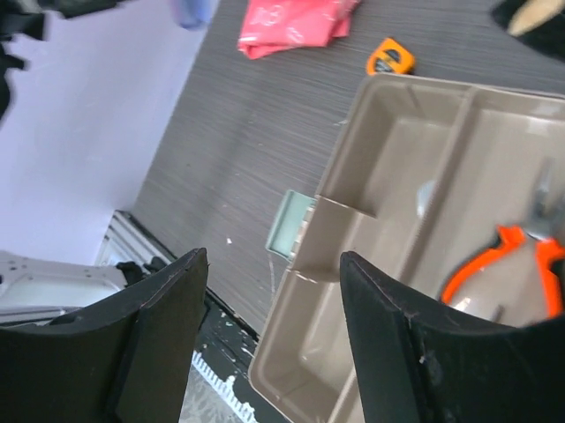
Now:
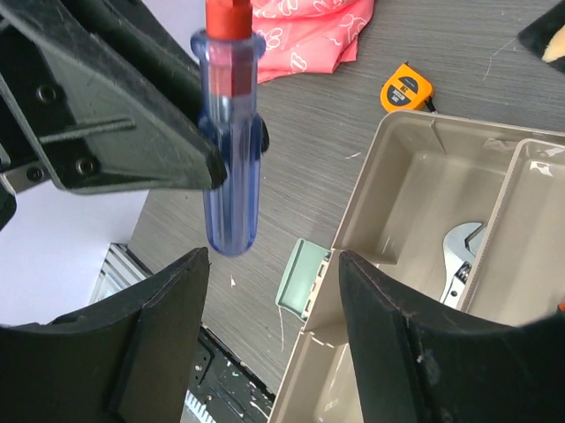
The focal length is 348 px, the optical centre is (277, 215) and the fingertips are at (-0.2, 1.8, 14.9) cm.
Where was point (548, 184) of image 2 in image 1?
[496, 130]
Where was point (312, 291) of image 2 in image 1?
[298, 234]
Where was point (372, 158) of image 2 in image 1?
[354, 118]
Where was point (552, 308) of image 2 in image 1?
[495, 235]
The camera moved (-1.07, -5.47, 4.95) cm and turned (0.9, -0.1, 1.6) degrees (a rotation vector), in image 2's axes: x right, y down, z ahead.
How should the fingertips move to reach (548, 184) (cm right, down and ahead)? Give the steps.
In image 1: (496, 130)
Lens distortion: small
Without the rotation = (496, 130) rotated by (-0.9, 0.1, -1.6) degrees = (494, 130)
Parallax in x = 494 − 548 = -54 px
Pixels from centre = 494 − 277 = 217 px
Depth = (focal length × move right − pixels from centre × move ahead) / parallax = (348 × (-1.07) − 217 × 4.95) / (-54) = (-372.36 − 1074.15) / (-54) = -1446.51 / (-54) = 26.8 cm
Right of the camera ≈ 21.2 cm
Down from the camera ≈ -2.4 cm
From the fingertips = (right, down, depth) − fingertips = (21.2, -2.4, 26.8) − (-0.2, 1.8, 14.9) = (21.4, -4.2, 11.9) cm
Between the fingers? no
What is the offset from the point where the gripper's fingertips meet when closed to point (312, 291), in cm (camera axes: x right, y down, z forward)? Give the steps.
In image 1: (298, 234)
Lens distortion: small
Without the rotation = (298, 234) rotated by (-0.9, 0.1, -1.6) degrees = (299, 239)
Parallax in y = 239 − 291 = -52 px
Pixels from centre = 239 − 215 = 24 px
Depth = (focal length × move down − pixels from centre × move ahead) / parallax = (348 × (-5.47) − 24 × 4.95) / (-52) = (-1903.56 − 118.8) / (-52) = -2022.36 / (-52) = 38.9 cm
Right of the camera = (x − centre x) × depth / focal length = (312 − 277) × 38.9 / 348 = 3.9 cm
Down from the camera = (y − centre y) × depth / focal length = (291 − 215) × 38.9 / 348 = 8.5 cm
From the fingertips = (right, down, depth) − fingertips = (3.9, 8.5, 38.9) − (-0.2, 1.8, 14.9) = (4.1, 6.7, 24.0) cm
Between the fingers? no
